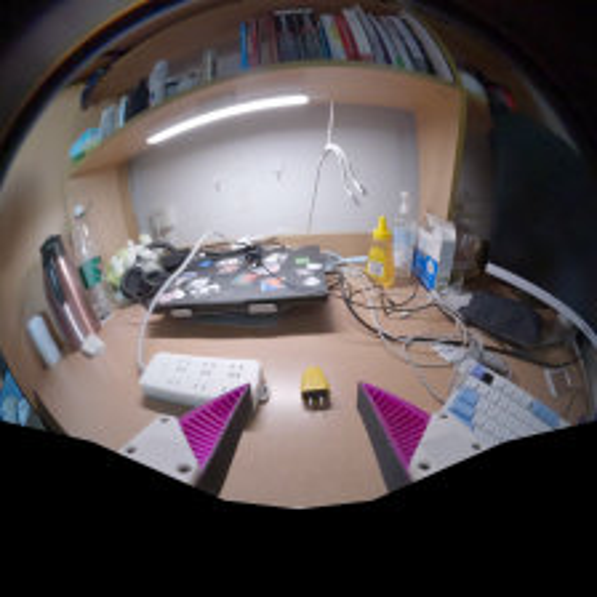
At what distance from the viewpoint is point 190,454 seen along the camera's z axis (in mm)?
69

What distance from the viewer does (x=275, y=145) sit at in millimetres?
622

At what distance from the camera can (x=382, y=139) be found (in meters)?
0.584

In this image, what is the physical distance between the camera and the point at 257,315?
0.428m

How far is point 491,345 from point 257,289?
0.431 meters

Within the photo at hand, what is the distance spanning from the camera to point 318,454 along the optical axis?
0.666 ft

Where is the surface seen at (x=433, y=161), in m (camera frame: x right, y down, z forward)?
(0.316, -0.322, 0.408)

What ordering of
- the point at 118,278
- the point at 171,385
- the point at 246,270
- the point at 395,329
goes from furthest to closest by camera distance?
the point at 118,278, the point at 246,270, the point at 395,329, the point at 171,385

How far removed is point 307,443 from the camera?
8.49 inches

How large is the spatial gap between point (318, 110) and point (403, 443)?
80.3 centimetres

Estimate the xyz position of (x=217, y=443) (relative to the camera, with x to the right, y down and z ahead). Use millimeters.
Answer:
(-36, 65, 84)

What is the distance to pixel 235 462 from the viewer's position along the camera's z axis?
196 millimetres

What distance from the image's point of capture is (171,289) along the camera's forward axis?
1.427 feet

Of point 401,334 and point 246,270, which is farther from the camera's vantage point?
point 246,270

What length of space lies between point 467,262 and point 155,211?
3.346ft

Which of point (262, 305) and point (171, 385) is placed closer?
point (171, 385)

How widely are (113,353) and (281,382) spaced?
14.17 inches

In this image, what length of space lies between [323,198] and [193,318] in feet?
1.771

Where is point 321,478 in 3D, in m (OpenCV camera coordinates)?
(0.022, 0.179, 0.177)

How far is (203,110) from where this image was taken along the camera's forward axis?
0.320 metres

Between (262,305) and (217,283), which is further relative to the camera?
(217,283)

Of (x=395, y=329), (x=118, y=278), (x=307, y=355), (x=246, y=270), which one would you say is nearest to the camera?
(x=307, y=355)

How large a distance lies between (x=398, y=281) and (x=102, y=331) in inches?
29.17
